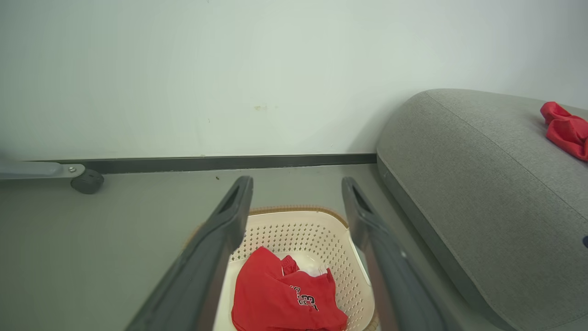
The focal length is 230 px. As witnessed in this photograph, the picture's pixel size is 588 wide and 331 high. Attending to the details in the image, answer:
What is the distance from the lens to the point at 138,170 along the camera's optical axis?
582 millimetres

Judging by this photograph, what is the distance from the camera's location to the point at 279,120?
59.1 centimetres

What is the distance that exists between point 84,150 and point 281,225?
514 millimetres

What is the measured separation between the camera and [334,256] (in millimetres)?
456

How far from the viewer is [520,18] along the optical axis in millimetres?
528

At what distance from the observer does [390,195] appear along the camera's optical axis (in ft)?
2.29

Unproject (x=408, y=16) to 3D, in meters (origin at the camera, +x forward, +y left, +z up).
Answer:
(0.477, -0.251, 0.353)

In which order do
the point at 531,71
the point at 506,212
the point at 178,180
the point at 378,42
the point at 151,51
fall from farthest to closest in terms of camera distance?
the point at 531,71, the point at 178,180, the point at 378,42, the point at 151,51, the point at 506,212

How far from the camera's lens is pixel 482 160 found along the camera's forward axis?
0.41 metres

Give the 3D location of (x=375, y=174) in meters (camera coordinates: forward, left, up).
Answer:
(0.763, -0.274, 0.001)

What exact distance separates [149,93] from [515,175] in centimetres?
72.1

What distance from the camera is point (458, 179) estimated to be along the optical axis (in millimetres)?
445

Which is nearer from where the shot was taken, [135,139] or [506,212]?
[506,212]

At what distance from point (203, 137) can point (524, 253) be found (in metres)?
0.69

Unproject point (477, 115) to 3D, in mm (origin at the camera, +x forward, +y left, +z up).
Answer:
(456, -384, 128)

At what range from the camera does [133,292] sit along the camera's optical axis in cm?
39.5

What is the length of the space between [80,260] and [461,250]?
2.501 feet

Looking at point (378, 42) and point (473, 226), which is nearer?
point (473, 226)

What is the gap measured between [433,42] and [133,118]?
74.0 cm

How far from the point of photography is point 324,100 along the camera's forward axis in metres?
0.58

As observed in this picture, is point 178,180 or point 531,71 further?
point 531,71

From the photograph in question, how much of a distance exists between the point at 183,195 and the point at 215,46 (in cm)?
35.9

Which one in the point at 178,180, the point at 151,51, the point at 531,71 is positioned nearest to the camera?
the point at 151,51
